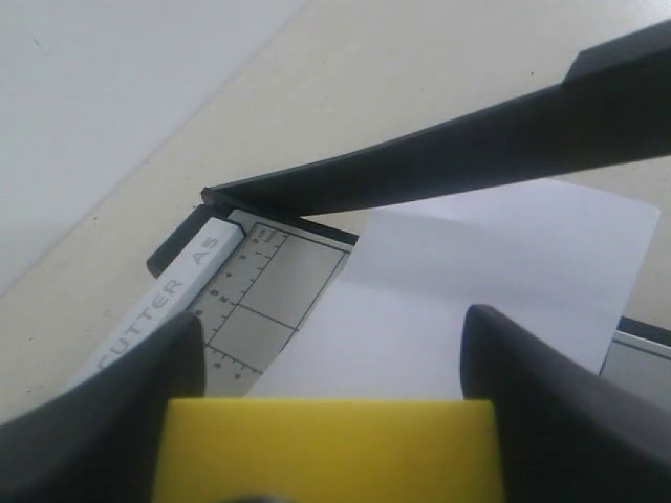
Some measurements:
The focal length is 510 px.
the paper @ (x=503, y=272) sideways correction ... Right by 7 cm.
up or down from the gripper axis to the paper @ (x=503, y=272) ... Down.
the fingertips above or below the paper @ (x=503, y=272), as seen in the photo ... Below.
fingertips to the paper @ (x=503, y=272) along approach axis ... 9 cm.
